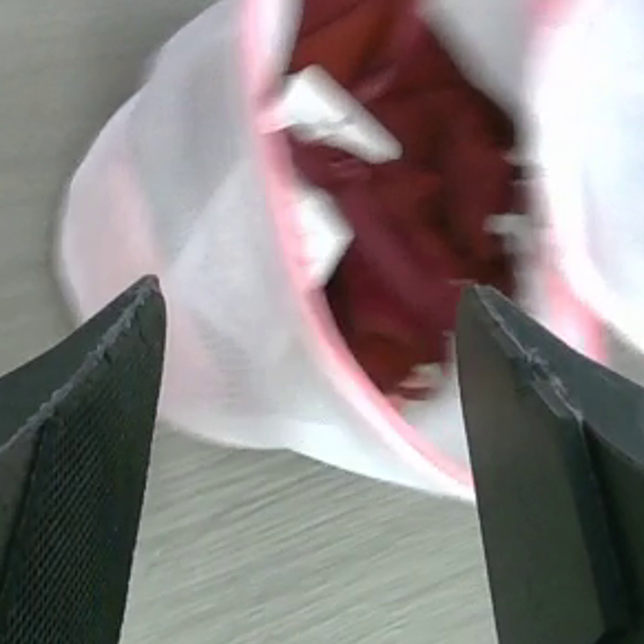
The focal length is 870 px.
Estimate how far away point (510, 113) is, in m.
0.28
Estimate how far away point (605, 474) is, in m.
0.07
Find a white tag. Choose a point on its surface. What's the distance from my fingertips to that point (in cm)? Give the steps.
Where the fingertips would meet: at (318, 306), depth ≈ 14.9 cm
White tag: at (319, 111), depth ≈ 27.6 cm
Ahead = object depth - fingertip depth = 27.6 - 14.9 = 12.7 cm
Right of the fingertips ≈ -0.3 cm
Down from the fingertips ≈ -4.6 cm
Total distance = √(ahead² + right² + down²) = √(12.7² + (-0.3)² + (-4.6)²) = 13.5 cm
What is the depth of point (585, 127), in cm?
23.2
